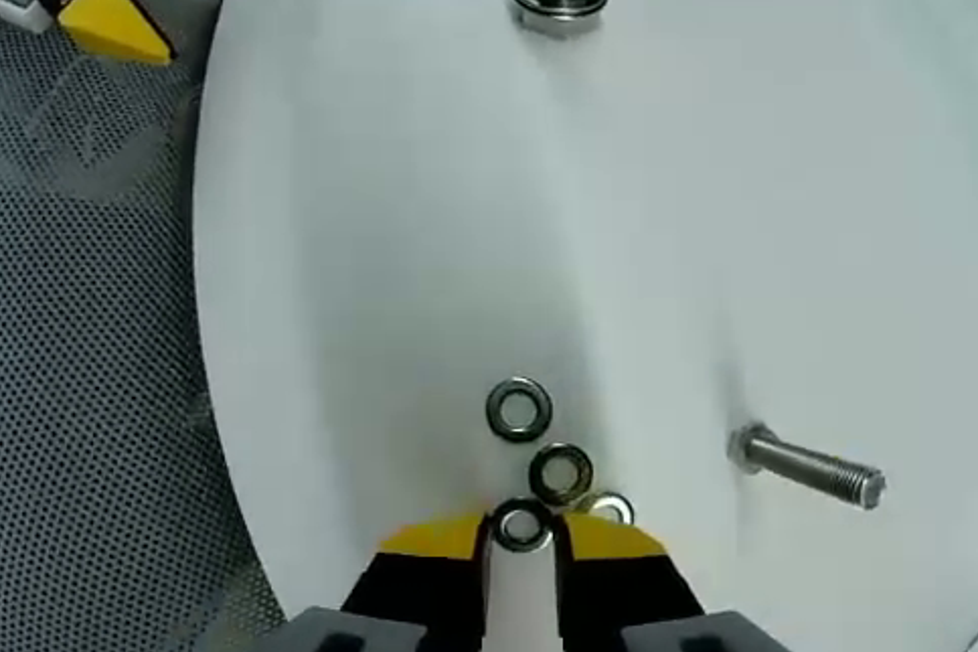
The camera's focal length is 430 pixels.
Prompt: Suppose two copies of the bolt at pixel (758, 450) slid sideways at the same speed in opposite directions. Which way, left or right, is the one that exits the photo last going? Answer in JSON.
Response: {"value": "left"}

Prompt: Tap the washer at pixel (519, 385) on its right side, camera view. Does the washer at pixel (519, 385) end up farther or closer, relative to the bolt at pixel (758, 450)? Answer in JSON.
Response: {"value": "farther"}

